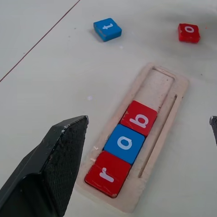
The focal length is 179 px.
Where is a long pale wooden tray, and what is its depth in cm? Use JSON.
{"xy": [158, 97], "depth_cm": 20.8}
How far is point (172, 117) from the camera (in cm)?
20.0
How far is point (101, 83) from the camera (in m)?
0.206
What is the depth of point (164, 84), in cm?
21.9
